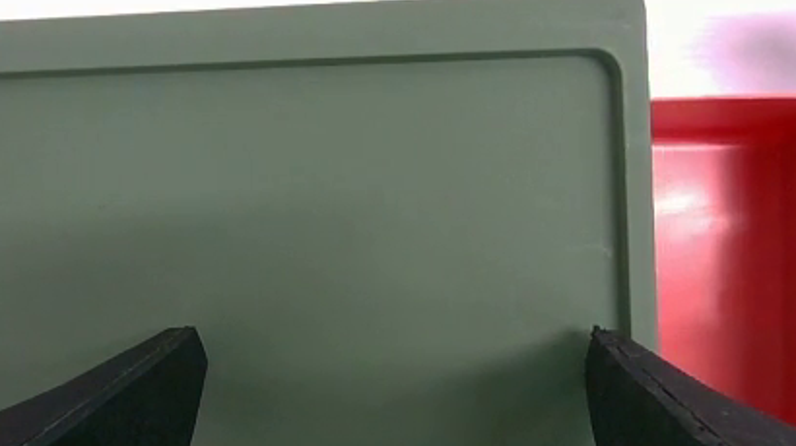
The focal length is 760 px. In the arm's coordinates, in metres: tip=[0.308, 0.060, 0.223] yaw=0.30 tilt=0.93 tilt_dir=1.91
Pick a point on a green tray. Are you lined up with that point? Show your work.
Green tray: at (389, 198)
Where the gripper would land if it went straight down: (386, 347)
Gap right in the image ≈ 0.001 m
Gap up in the image ≈ 0.029 m
Image right, in the arm's axes = (cos(yaw), sin(yaw)) = (cos(0.30), sin(0.30)) = (0.955, 0.296)
Image up, in the arm's axes = (-sin(yaw), cos(yaw)) = (-0.296, 0.955)
Move = gap right × image right + gap up × image up = 0.001 × (0.955, 0.296) + 0.029 × (-0.296, 0.955) = (-0.008, 0.028) m
New position = tip + move = (0.308, 0.060) + (-0.008, 0.028) = (0.300, 0.088) m
Length of the move = √((-0.008)² + 0.028²) = 0.029 m
Lined up (within 0.02 m)? 0.029 ≥ 0.02, so no
